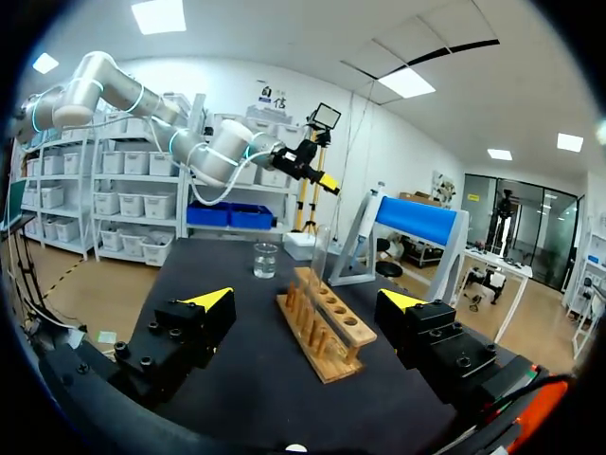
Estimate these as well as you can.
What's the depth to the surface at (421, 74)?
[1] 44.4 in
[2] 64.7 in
2
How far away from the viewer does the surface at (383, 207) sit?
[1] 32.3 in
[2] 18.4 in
2
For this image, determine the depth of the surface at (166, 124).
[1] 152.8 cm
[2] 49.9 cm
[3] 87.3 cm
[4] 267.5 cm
2
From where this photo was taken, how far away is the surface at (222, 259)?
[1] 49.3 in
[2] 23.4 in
2
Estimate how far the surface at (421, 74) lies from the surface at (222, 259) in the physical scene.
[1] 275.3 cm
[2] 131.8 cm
1
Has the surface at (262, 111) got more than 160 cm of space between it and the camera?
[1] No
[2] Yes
2
